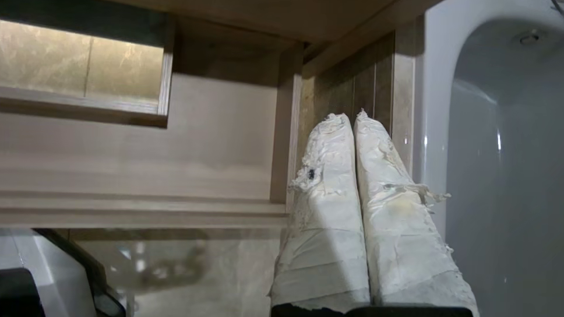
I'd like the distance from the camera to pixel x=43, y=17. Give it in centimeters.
About 67.1 centimeters.

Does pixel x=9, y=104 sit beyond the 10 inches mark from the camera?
Yes.

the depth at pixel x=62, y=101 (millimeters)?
About 668 millimeters.

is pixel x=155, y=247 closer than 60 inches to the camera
Yes.

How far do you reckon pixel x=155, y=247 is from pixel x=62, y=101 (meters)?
About 0.403 meters.

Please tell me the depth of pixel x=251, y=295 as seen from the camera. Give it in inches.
About 38.8 inches.

